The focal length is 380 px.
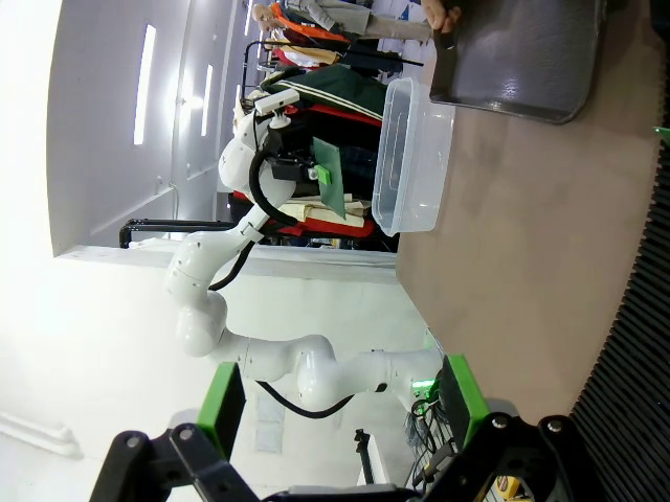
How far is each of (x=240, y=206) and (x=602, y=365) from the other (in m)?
2.00

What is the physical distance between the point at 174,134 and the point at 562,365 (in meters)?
4.37

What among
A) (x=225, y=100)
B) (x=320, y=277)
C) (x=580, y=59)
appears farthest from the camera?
(x=225, y=100)

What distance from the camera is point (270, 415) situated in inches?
89.85

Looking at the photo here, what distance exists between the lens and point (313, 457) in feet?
7.87

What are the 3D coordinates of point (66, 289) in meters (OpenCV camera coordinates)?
(-1.651, 0.182, 1.904)

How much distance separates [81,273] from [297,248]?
1.40m

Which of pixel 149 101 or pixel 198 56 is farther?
pixel 198 56

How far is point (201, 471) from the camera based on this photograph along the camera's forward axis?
7.8 cm

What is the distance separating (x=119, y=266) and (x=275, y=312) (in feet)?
3.06

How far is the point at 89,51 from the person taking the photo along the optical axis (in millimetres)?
1797

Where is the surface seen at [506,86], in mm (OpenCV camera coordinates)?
(239, -244, 456)

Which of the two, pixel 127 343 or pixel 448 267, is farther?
pixel 127 343

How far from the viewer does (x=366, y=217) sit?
6.995 ft

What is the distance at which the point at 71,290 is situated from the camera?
6.265 feet

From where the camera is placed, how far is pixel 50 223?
1.77 meters

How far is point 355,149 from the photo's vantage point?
1.85 meters

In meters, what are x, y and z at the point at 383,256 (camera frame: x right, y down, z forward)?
(0.308, -0.018, 2.418)

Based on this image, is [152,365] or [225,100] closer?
[152,365]

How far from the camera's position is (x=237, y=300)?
2.01m

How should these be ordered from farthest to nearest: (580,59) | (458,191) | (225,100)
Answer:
(225,100), (458,191), (580,59)

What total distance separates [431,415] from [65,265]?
83.80 inches

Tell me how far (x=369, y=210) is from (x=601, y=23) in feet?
6.04
